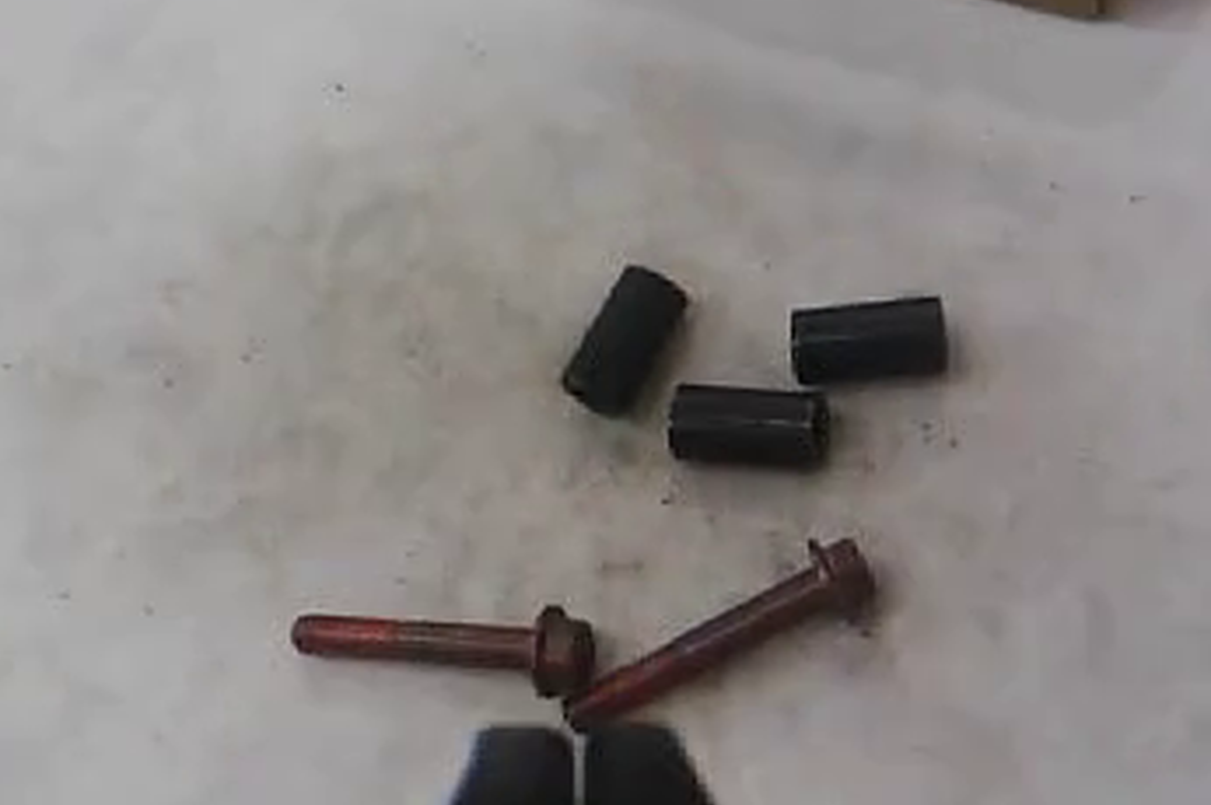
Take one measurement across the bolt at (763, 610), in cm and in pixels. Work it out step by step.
Actual span ≈ 6.3 cm
Opposite edges: (604, 677), (866, 568)
Apparent span = √((866 - 604)² + (677 - 568)²) = 284 px
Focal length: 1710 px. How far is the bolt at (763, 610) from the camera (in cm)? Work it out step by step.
Distance from the camera = focal length × actual span / apparent span = 1710 × 6.3 / 284 = 37.9 cm
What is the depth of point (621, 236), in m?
0.430
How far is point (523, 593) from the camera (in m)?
0.397
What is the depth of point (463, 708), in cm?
38.9
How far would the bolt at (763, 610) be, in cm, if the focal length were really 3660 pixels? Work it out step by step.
Distance from the camera = focal length × actual span / apparent span = 3660 × 6.3 / 284 = 81.2 cm
